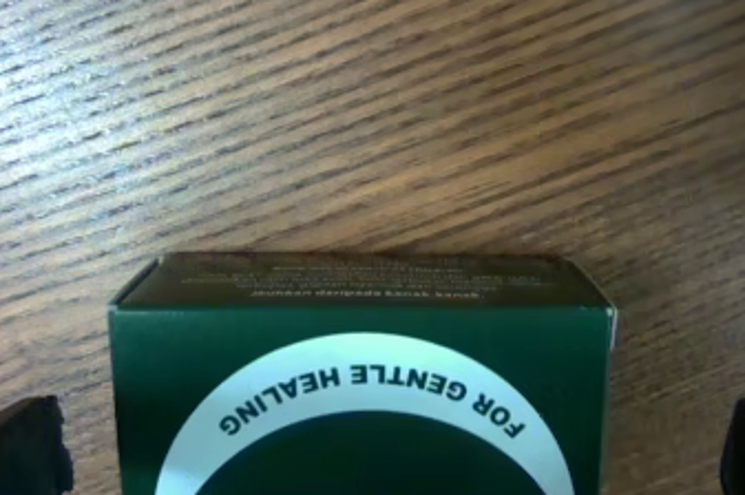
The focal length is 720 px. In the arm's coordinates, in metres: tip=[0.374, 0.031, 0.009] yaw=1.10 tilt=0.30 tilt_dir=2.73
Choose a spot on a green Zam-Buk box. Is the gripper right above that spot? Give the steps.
Green Zam-Buk box: at (361, 396)
Going straight down, the gripper lands at: (392, 434)
Gap right in the picture ≈ -0.004 m
Gap up in the picture ≈ 0.007 m
Picture right, in the arm's axes = (cos(yaw), sin(yaw)) = (cos(1.10), sin(1.10)) = (0.454, 0.891)
Picture up, in the arm's axes = (-sin(yaw), cos(yaw)) = (-0.891, 0.454)
Move = gap right × picture right + gap up × picture up = -0.004 × (0.454, 0.891) + 0.007 × (-0.891, 0.454) = (-0.008, 0.000) m
New position = tip + move = (0.374, 0.031) + (-0.008, 0.000) = (0.366, 0.031) m
Length of the move = √((-0.008)² + 0.000²) = 0.008 m
Lined up (within 0.02 m)? 0.008 < 0.02, so yes
